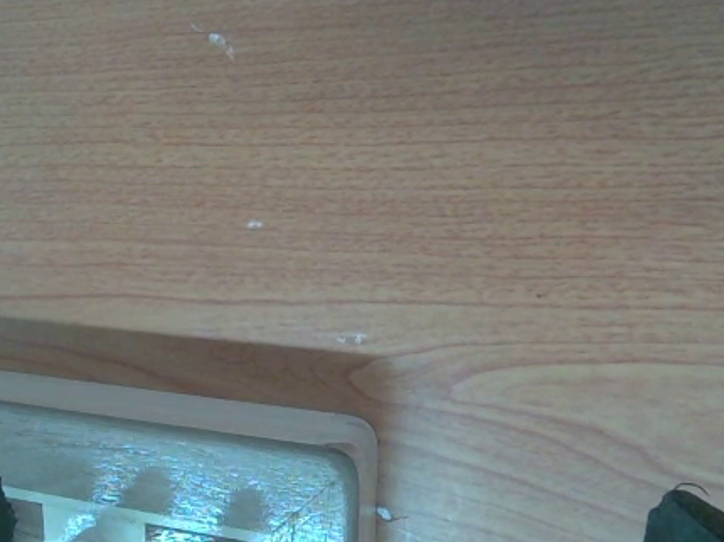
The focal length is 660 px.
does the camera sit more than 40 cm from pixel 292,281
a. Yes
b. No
b
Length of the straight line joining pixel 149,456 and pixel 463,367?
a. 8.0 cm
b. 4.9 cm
a
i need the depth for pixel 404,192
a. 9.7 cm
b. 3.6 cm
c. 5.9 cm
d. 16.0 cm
d
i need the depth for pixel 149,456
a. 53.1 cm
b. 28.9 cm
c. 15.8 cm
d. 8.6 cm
c
